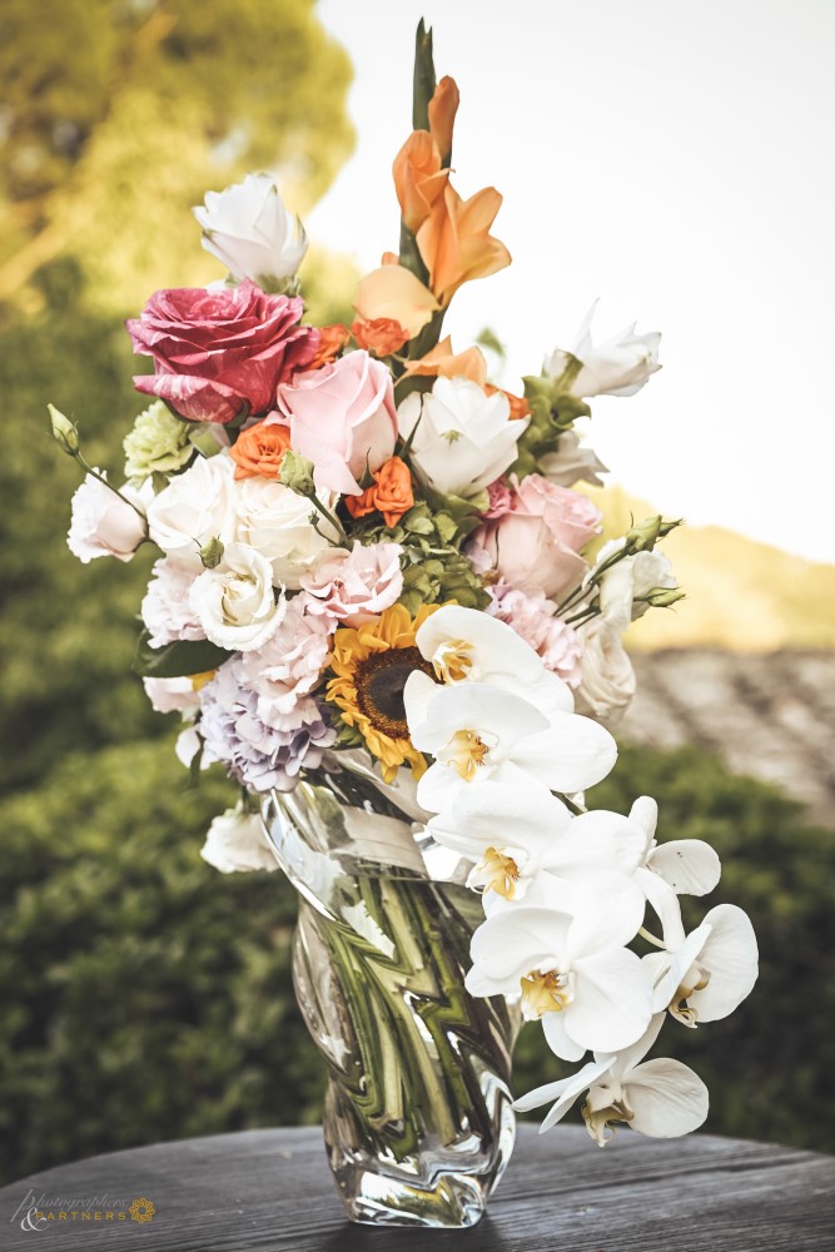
Give me the range from the camera to the sunflower.
850mm
How far away does the clear glass vase at pixel (392, 1004) sit from the point where this was shot?
914mm
I need the actual distance from the sunflower at pixel (379, 684) to the flower bouquet at pixel (411, 682), not the on-screen one.
44mm
How far away from the viewer does the deep pink rose at pixel (220, 349) sit?
843mm
